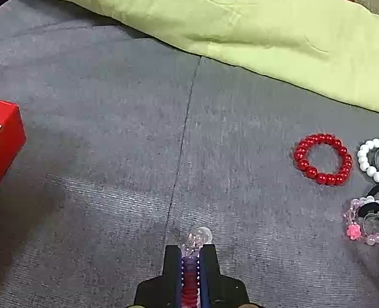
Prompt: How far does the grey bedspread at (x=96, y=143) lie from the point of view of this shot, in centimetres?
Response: 21.5 cm

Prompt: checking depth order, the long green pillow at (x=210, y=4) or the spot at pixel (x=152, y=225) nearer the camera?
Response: the spot at pixel (x=152, y=225)

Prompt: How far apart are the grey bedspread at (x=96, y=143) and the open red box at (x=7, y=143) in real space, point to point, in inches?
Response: 2.6 in

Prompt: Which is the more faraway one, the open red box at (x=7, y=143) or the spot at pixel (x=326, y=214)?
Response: the spot at pixel (x=326, y=214)

